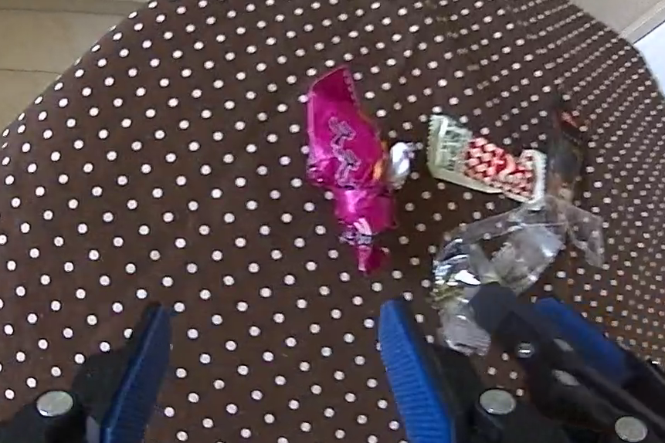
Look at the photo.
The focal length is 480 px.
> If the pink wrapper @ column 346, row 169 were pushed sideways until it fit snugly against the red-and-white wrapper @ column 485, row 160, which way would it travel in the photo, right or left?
right
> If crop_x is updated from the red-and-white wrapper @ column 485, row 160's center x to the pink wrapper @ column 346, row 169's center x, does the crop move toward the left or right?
left
